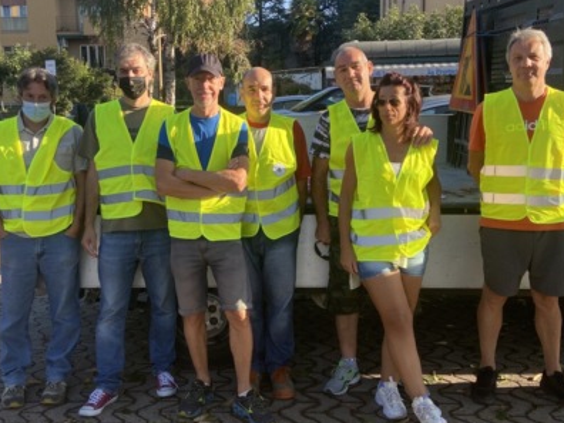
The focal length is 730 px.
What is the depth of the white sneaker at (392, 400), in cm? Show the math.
Edges: (381, 380), (397, 420)
Actual size parallel to the image plane ≈ 21.1 cm
Size in pixels = √((397 − 381)² + (420 − 380)²) = 43 px
Depth = focal length × actual size ÷ size in pixels = 730 × 21.1 ÷ 43 = 358.2 cm
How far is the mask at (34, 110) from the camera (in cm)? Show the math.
Edges: (21, 111), (51, 111)
Actual size parallel to the image plane ≈ 14.9 cm
Size in pixels = 51 − 21 = 30 px
Depth = focal length × actual size ÷ size in pixels = 730 × 14.9 ÷ 30 = 362.6 cm
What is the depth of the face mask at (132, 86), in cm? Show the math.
Edges: (118, 86), (147, 86)
Actual size parallel to the image plane ≈ 13.4 cm
Size in pixels = 147 − 118 = 29 px
Depth = focal length × actual size ÷ size in pixels = 730 × 13.4 ÷ 29 = 337.3 cm
